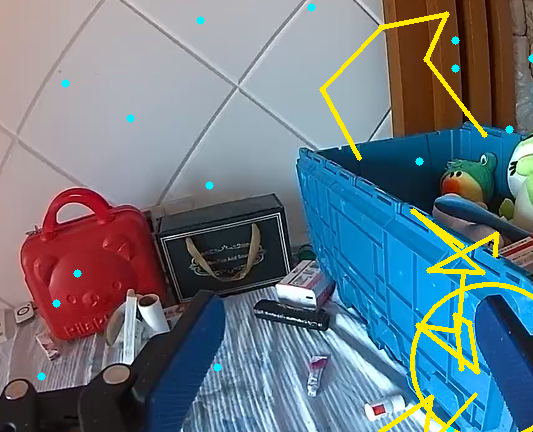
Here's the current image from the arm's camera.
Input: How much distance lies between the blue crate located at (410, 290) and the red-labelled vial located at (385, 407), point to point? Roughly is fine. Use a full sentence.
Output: The estimated distance from the red-labelled vial located at (385, 407) to the blue crate located at (410, 290) is 213 mm.
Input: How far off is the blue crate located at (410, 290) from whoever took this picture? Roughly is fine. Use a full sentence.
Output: The blue crate located at (410, 290) appears at a camera distance of 352 mm.
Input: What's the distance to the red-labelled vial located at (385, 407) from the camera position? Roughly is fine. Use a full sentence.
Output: Measured from the camera, the red-labelled vial located at (385, 407) is 452 mm away.
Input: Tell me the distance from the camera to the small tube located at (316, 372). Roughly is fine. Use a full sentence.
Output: The distance from the camera to the small tube located at (316, 372) comes out to 565 mm.
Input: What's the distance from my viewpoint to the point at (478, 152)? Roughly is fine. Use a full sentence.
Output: By my estimate, the point at (478, 152) is 710 mm from the camera.
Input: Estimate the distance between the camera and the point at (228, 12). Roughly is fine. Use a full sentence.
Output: The distance from the camera to the point at (228, 12) comes out to 868 mm.
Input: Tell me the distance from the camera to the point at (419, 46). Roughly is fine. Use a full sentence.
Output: In this image, the depth of the point at (419, 46) is roughly 931 mm.
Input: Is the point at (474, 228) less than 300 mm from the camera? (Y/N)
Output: N
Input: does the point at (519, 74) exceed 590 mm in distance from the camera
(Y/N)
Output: Y
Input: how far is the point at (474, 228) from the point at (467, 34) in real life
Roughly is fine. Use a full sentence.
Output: In the real scene, the point at (467, 34) and the point at (474, 228) are separated by 845 mm, point to point.
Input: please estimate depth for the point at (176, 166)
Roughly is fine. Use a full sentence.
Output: The point at (176, 166) sits 949 mm from the camera.
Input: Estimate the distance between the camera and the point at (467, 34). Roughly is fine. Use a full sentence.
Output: The point at (467, 34) has a depth from the camera of 934 mm.
